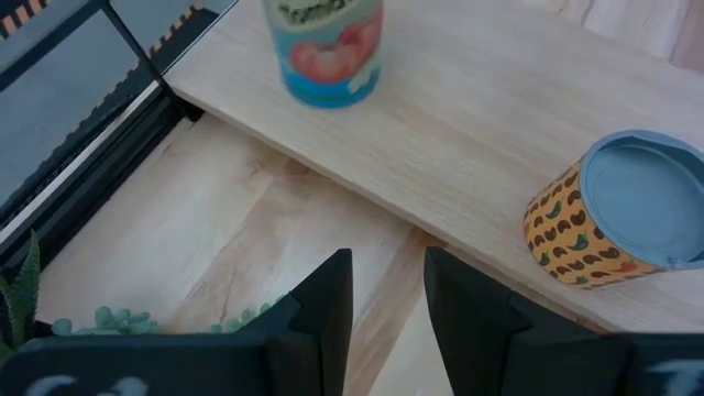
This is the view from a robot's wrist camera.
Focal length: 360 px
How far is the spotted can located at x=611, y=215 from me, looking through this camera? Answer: 15.3cm
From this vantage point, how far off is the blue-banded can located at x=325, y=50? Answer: 19.1cm
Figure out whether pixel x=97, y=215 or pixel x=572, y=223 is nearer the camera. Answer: pixel x=572, y=223
